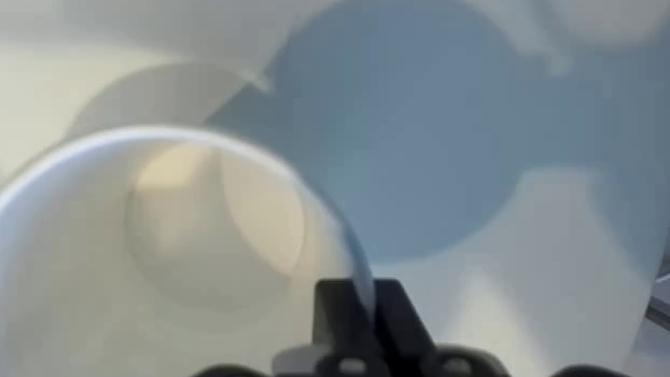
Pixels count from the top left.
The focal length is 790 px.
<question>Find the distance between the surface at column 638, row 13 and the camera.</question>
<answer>28.7 centimeters</answer>
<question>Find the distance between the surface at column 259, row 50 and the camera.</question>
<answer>27.6 centimeters</answer>
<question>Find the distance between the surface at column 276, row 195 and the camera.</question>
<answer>26.7 centimeters</answer>
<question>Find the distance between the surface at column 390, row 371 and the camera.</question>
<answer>14.1 centimeters</answer>
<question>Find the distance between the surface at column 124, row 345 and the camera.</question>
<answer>22.2 centimeters</answer>
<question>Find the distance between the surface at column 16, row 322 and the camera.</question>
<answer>17.4 centimeters</answer>
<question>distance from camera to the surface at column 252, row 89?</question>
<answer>27.8 centimeters</answer>
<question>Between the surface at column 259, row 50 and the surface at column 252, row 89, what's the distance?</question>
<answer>1.4 centimeters</answer>
